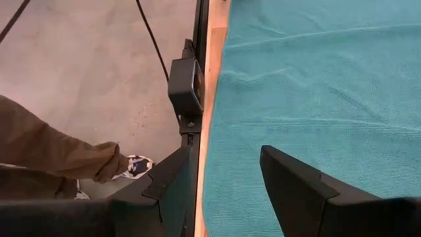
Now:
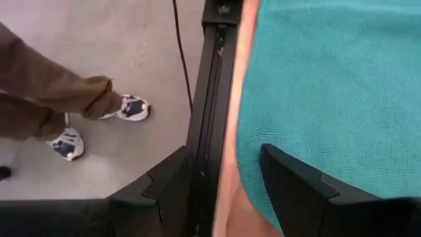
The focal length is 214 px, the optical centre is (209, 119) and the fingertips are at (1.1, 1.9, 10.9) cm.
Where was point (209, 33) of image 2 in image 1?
[184, 137]
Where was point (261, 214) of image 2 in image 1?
out of view
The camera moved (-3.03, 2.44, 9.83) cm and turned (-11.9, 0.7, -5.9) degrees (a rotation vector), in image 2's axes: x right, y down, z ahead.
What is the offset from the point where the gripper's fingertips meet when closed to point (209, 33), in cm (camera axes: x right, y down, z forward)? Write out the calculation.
In image 1: (184, 137)
Lens distortion: small
Corrected for the turn = (184, 137) rotated by (11.9, -0.7, 5.9) degrees = (182, 90)
Parallax in y = 90 − 33 = 57 px
Pixels from centre = 90 − 119 = -29 px
Depth = (focal length × move down − pixels from centre × move ahead) ÷ parallax = (214 × 2.44 − (-29) × 9.83) ÷ 57 = (522.16 − (-285.07)) ÷ 57 = 807.23 ÷ 57 = 14.2 cm
Right of the camera = (x − centre x) × depth ÷ focal length = (209 − 209) × 14.2 ÷ 214 = 0.0 cm
Down from the camera = (y − centre y) × depth ÷ focal length = (33 − 119) × 14.2 ÷ 214 = -5.7 cm
From the fingertips = (right, down, depth) − fingertips = (0.0, -5.7, 14.2) − (1.1, 1.9, 10.9) = (-1.1, -7.6, 3.3) cm
If I closed now, would that point be between the fingertips? no
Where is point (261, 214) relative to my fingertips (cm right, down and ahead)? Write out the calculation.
In image 1: out of view, so can't triangulate
Estimated depth ≈ 10.1 cm
Right of the camera = (x − centre x) × depth ÷ focal length = (261 − 209) × 10.1 ÷ 214 = 2.5 cm
Down from the camera = (y − centre y) × depth ÷ focal length = (214 − 119) × 10.1 ÷ 214 = 4.5 cm
From the fingertips = (right, down, depth) − fingertips = (2.5, 4.5, 10.1) − (1.1, 1.9, 10.9) = (1.4, 2.6, -0.8) cm
If I closed now, would that point be between the fingertips? no
